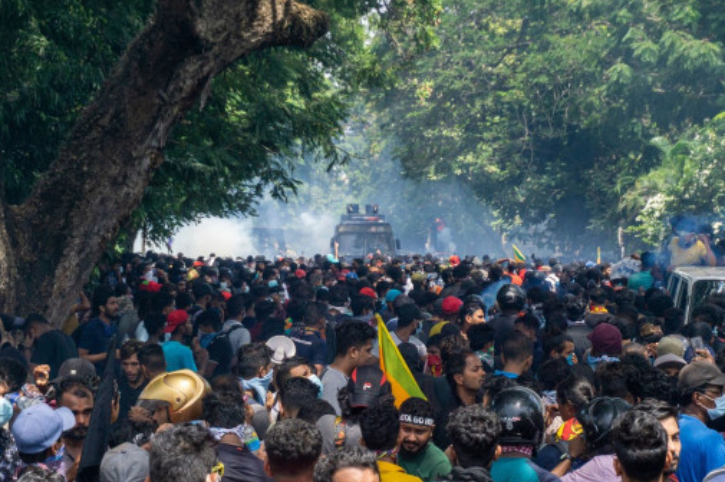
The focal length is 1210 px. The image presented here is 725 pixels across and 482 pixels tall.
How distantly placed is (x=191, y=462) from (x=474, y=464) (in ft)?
4.47

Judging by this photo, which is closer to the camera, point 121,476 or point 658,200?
point 121,476

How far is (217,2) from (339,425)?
581cm

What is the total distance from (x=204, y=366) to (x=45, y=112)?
219 inches

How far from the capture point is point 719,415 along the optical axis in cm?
697

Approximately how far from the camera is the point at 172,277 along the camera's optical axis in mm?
21874

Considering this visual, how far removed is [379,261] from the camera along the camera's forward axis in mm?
27543

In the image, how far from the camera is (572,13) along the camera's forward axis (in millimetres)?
38579

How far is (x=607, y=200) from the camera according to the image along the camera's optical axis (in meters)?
42.5

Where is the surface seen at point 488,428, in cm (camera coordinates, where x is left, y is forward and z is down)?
(-54, 518, 80)

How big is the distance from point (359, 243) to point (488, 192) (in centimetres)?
867

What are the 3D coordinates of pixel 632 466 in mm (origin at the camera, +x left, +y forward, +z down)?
(-1061, 4717, 889)

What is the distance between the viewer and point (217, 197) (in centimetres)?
2072

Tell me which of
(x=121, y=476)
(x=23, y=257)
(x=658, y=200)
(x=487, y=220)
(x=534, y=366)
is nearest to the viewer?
(x=121, y=476)

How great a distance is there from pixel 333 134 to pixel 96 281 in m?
4.41

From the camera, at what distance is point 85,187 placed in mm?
12363

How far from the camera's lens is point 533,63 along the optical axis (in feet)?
133

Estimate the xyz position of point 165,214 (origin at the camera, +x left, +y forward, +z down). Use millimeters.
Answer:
(3323, 20596, -452)

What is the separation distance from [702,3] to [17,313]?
26.0 m

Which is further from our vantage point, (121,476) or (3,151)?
(3,151)

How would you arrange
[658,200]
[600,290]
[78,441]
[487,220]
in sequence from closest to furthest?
[78,441], [600,290], [658,200], [487,220]

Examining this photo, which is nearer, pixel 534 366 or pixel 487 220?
pixel 534 366

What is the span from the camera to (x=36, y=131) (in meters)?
15.7
